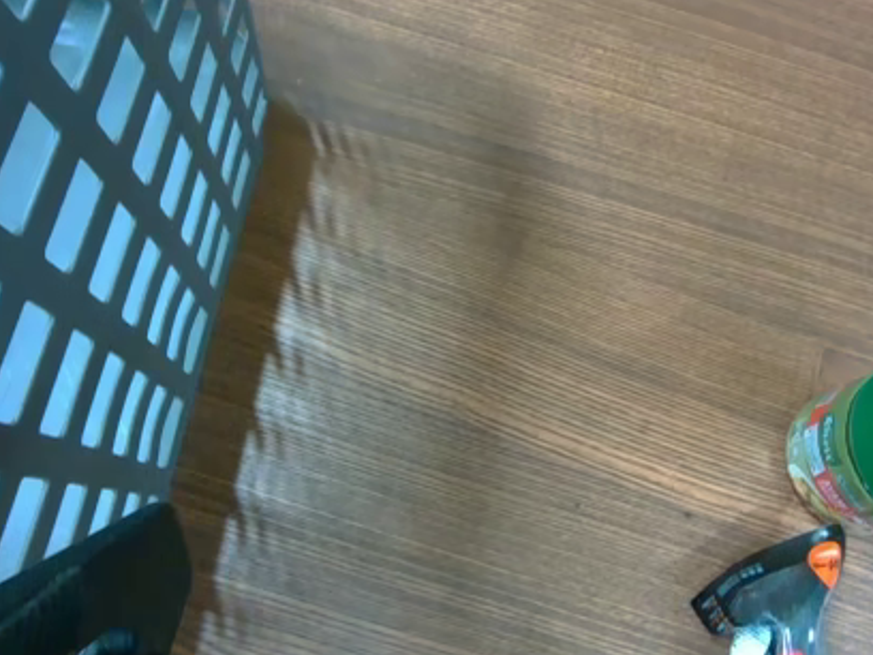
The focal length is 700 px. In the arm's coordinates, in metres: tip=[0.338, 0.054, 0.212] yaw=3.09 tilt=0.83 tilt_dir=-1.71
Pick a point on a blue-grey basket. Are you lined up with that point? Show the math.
Blue-grey basket: pixel (58, 97)
Where the gripper would land, going straight down: (484, 555)
Error right in the picture: about -0.104 m
Error up in the picture: about 0.093 m
Picture right, in the arm's axes = (cos(yaw), sin(yaw)) = (cos(3.09), sin(3.09)) = (-0.999, 0.052)
Picture up, in the arm's axes = (-sin(yaw), cos(yaw)) = (-0.052, -0.999)
Move = error right * picture right + error up * picture up = -0.104 * (-0.999, 0.052) + 0.093 * (-0.052, -0.999) = (0.099, -0.098) m
New position = tip + move = (0.338, 0.054) + (0.099, -0.098) = (0.437, -0.044) m
Distance to move = sqrt(0.099^2 + (-0.098)^2) = 0.139 m
Lined up (within 0.02 m)? 0.139 >= 0.02, so no
